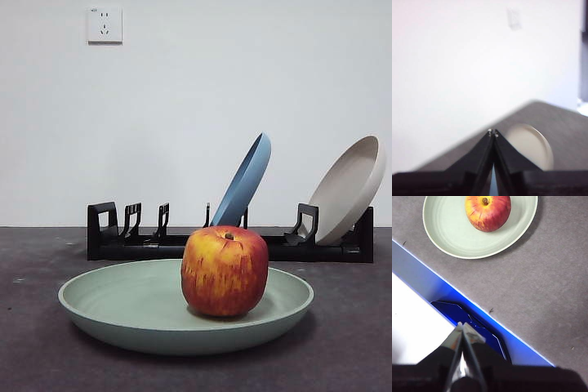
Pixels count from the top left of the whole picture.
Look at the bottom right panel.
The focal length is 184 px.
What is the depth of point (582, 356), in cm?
26.3
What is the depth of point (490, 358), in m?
0.08
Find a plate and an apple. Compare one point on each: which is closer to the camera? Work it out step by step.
Plate: pixel (452, 229), depth ≈ 35.3 cm
Apple: pixel (488, 211), depth ≈ 27.0 cm
Compare the depths: 27.0 < 35.3
Closer to the camera: apple
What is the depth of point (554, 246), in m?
0.30
